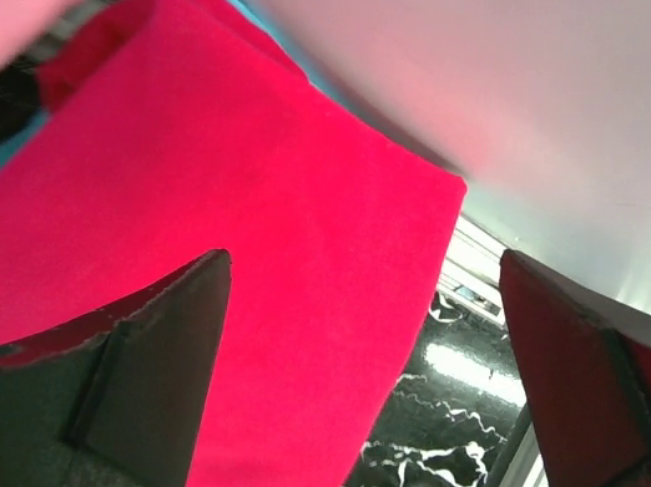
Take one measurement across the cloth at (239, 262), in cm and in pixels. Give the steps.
Real size ≈ 20.6 cm
Edges: (34, 139), (405, 362)
Apparent size = √((405 - 34)² + (362 - 139)²) = 433 px
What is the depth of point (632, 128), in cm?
14.5
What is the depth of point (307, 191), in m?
0.232
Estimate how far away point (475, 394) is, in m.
0.367
